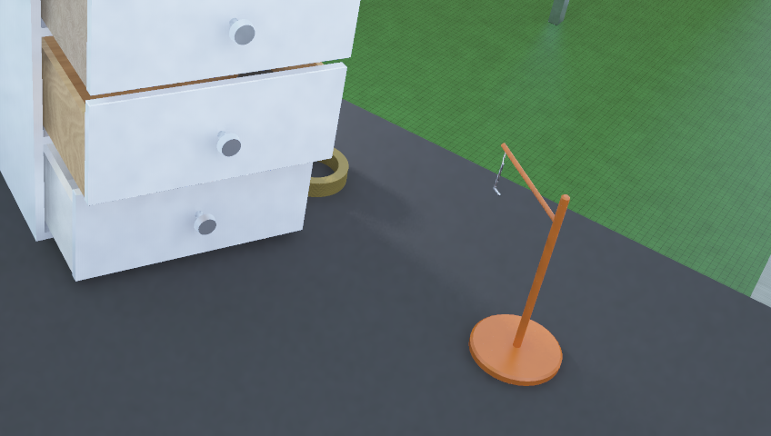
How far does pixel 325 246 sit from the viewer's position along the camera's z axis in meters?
1.537

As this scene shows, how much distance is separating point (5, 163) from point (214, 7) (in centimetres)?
47.7

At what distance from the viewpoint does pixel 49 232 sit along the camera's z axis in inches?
57.12

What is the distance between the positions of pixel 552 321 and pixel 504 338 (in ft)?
0.313

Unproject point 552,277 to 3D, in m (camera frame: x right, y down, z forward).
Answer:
(0.229, 0.082, 1.567)

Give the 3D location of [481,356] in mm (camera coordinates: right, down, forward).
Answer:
(118, 170, 1398)

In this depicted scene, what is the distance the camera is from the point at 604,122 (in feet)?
12.199

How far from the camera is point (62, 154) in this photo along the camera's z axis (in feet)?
4.356

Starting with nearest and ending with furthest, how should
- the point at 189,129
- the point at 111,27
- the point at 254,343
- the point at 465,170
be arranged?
the point at 111,27, the point at 189,129, the point at 254,343, the point at 465,170

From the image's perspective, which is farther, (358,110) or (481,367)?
(358,110)

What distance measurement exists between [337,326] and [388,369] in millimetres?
90

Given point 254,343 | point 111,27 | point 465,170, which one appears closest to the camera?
point 111,27

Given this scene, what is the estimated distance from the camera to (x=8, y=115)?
4.728ft

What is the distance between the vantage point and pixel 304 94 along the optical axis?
52.48 inches

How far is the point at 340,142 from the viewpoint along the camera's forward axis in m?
1.741

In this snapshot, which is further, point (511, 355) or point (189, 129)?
point (511, 355)

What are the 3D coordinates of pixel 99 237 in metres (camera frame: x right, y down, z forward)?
(-0.342, 0.023, 1.361)

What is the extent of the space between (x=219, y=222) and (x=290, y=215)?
0.104 metres

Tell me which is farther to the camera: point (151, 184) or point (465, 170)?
point (465, 170)

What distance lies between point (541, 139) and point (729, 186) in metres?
0.600

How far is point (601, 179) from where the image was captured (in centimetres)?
344.8

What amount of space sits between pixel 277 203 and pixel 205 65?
294mm

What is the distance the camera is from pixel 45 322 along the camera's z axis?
133.9 cm
